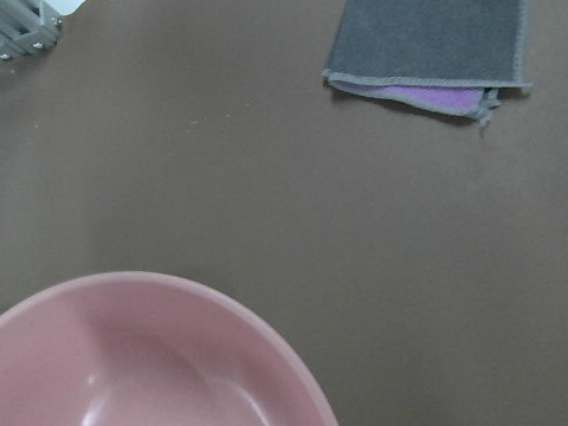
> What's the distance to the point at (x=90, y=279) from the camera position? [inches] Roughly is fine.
In camera coordinates, the point at (x=90, y=279) has a depth of 8 in.
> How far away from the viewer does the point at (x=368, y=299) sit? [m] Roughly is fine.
From the viewpoint of this photo, the point at (x=368, y=299) is 0.36 m away.
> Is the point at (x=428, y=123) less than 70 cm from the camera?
Yes.
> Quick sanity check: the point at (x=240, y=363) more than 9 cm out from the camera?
Yes.
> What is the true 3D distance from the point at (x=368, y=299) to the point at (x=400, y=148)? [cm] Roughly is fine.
The actual distance between the point at (x=368, y=299) and the point at (x=400, y=148) is close to 11 cm.
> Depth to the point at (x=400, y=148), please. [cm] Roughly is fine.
Looking through the camera, the point at (x=400, y=148) is about 37 cm away.
